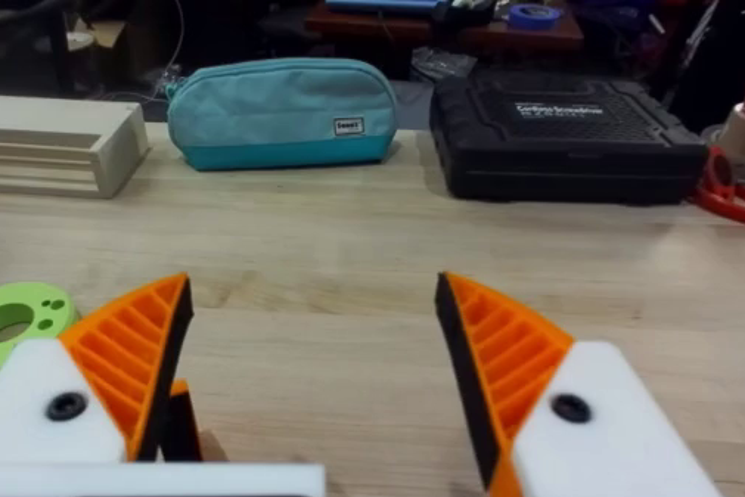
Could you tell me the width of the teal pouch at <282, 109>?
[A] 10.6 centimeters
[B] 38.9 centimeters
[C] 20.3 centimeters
A
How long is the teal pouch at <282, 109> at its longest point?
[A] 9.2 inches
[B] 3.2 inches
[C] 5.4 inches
A
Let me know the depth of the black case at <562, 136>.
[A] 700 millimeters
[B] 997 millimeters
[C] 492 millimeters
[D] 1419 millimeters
C
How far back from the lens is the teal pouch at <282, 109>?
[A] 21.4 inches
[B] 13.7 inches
A
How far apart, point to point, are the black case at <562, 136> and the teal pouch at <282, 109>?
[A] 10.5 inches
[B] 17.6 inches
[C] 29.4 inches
A
